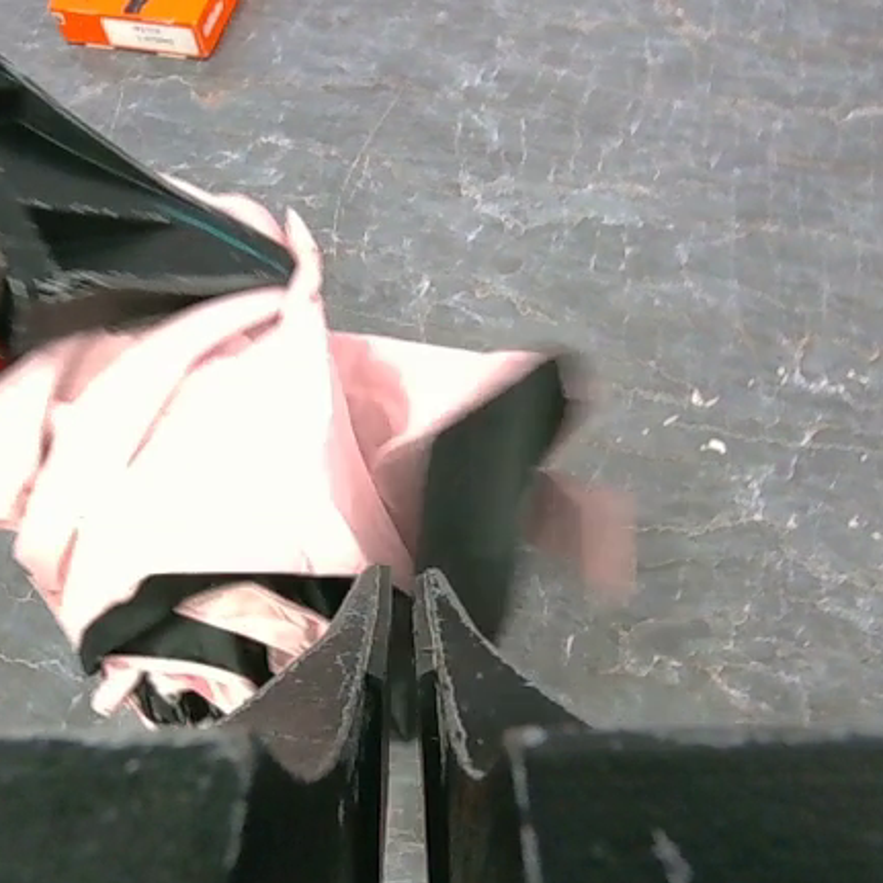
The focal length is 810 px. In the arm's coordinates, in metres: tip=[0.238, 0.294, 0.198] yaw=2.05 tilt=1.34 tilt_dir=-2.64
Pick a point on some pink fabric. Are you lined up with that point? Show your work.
Pink fabric: at (85, 449)
Where the gripper would land if lowered straight down: (448, 744)
Gap right in the image ≈ -0.074 m
Gap up in the image ≈ 0.042 m
Image right, in the arm's axes = (cos(yaw), sin(yaw)) = (cos(2.05), sin(2.05)) = (-0.461, 0.887)
Image up, in the arm's axes = (-sin(yaw), cos(yaw)) = (-0.887, -0.461)
Move = gap right × image right + gap up × image up = -0.074 × (-0.461, 0.887) + 0.042 × (-0.887, -0.461) = (-0.003, -0.085) m
New position = tip + move = (0.238, 0.294) + (-0.003, -0.085) = (0.235, 0.209) m
Length of the move = √((-0.003)² + (-0.085)²) = 0.085 m
Lined up (within 0.02 m)? 0.085 ≥ 0.02, so no
